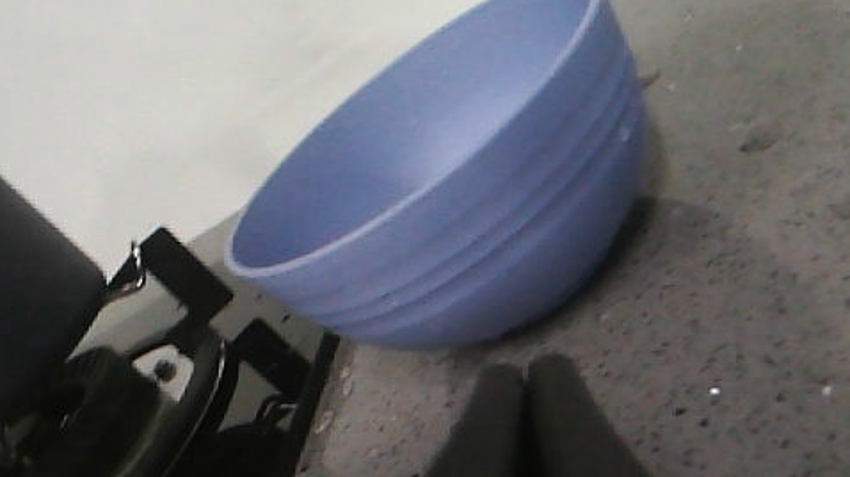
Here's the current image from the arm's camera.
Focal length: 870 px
What's the remaining forward stroke to the blue bowl seen at x=406, y=175? 9.2 inches.
Sideways, where's the blue bowl seen at x=406, y=175 compared to the fingertips? 1.9 inches left.
